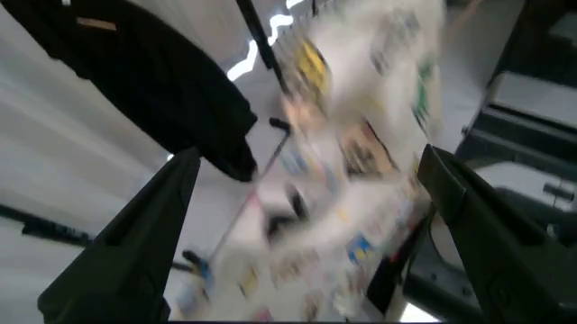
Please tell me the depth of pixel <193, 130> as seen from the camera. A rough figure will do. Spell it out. seventy-five centimetres
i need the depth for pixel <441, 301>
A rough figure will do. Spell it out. thirty-one centimetres
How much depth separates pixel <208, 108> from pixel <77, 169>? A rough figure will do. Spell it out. forty-five centimetres
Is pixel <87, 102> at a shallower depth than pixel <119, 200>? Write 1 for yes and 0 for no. 1
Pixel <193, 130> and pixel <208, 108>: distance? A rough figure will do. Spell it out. eight centimetres
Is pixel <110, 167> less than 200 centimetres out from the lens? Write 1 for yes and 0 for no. 1
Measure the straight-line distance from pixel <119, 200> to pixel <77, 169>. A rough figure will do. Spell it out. twenty-six centimetres
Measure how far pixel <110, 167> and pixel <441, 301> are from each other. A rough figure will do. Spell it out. one hundred thirty-five centimetres
